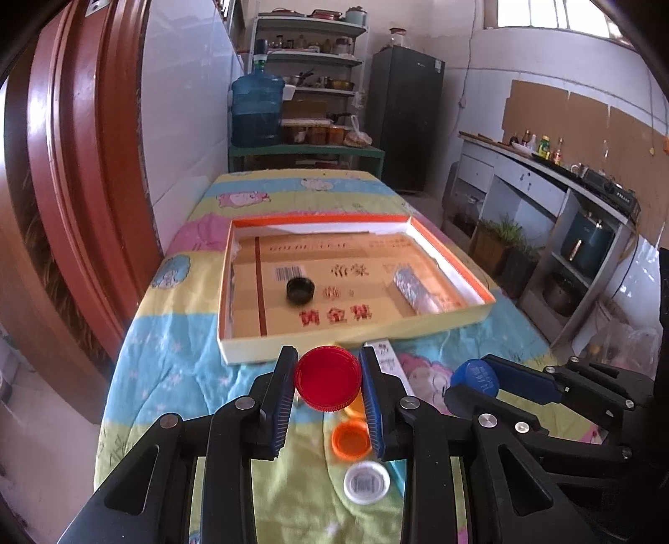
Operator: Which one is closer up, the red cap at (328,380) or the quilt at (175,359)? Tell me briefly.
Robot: It's the red cap.
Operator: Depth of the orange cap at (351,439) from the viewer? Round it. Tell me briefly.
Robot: About 17 cm.
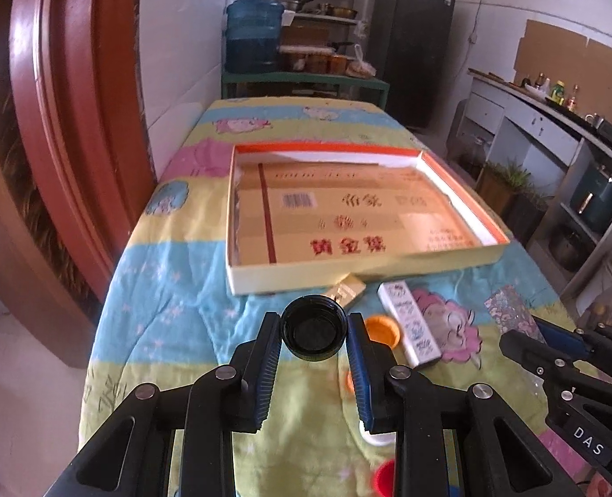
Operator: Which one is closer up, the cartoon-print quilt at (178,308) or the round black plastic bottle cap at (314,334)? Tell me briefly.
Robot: It's the round black plastic bottle cap.
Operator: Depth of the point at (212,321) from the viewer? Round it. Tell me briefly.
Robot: About 20 cm.
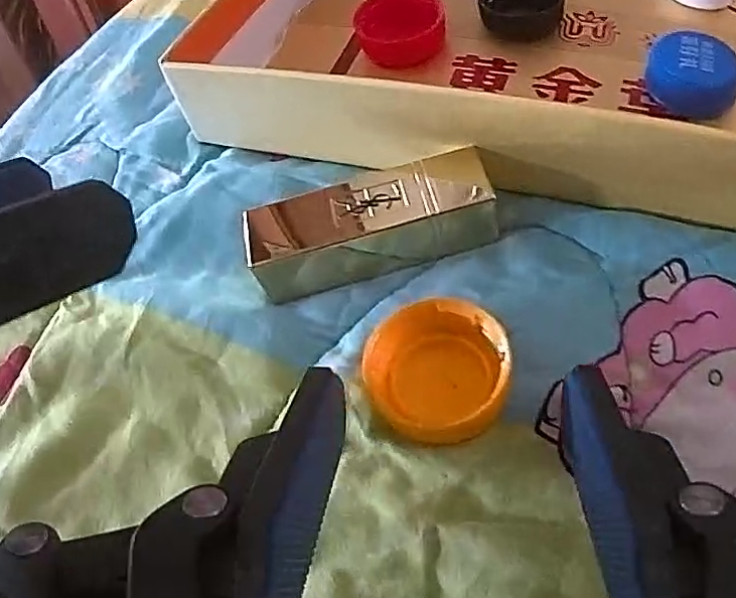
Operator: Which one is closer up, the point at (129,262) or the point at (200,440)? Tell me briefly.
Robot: It's the point at (200,440).
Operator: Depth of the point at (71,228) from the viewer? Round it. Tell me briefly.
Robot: About 10 cm.
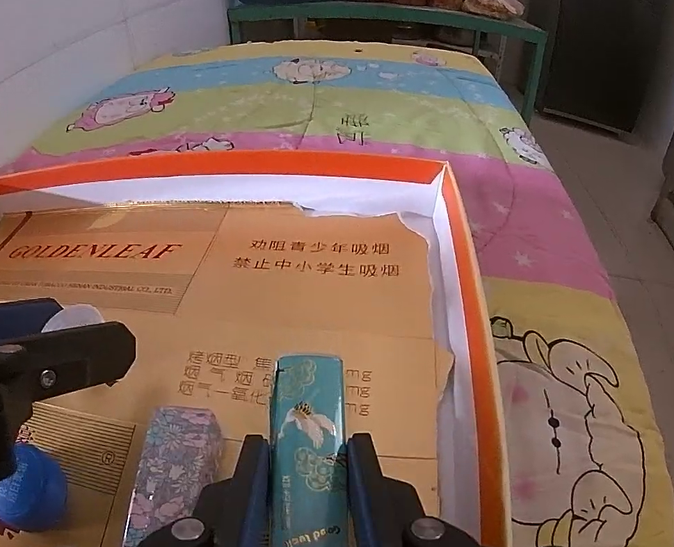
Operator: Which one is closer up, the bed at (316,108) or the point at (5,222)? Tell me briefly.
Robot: It's the point at (5,222).
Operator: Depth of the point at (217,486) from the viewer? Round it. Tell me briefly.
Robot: About 9 cm.
